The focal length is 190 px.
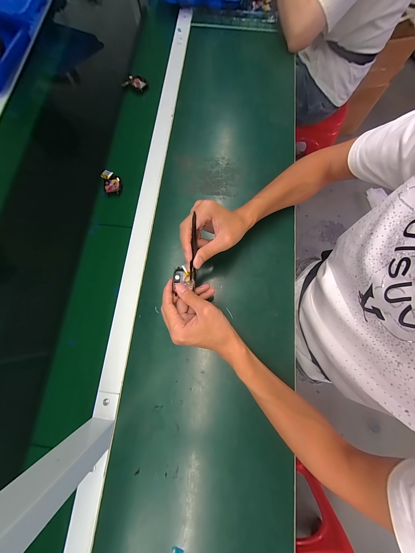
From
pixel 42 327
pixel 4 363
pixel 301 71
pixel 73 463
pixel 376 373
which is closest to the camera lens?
pixel 73 463

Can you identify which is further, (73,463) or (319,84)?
(319,84)

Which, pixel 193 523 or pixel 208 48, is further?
pixel 208 48

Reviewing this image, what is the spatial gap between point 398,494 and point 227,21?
3.300ft

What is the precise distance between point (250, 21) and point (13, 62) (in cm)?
65.8

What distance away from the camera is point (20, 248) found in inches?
33.44

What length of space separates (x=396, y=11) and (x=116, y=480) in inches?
50.70

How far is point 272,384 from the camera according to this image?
0.286 metres

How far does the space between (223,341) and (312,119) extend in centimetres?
97.6

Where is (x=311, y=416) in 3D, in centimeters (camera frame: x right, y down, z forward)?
(15.3, 20.6, 28.1)

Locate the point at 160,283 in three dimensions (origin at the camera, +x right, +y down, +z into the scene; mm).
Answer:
(-92, 13, 373)

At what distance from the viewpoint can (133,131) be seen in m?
0.513

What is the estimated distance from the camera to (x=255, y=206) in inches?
12.77

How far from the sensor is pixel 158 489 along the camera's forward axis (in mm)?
301

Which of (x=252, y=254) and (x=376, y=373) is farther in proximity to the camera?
(x=252, y=254)

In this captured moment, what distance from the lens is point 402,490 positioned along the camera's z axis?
18.4 cm

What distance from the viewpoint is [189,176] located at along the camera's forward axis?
0.431 metres

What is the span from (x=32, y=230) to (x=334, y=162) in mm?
1117

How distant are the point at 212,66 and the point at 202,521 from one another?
95.1cm

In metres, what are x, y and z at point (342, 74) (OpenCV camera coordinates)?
(0.468, -0.700, 0.663)

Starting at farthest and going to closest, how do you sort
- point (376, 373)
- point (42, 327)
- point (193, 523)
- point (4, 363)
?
point (42, 327) → point (4, 363) → point (193, 523) → point (376, 373)

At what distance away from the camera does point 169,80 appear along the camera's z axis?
498 mm

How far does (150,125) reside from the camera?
51.8 cm
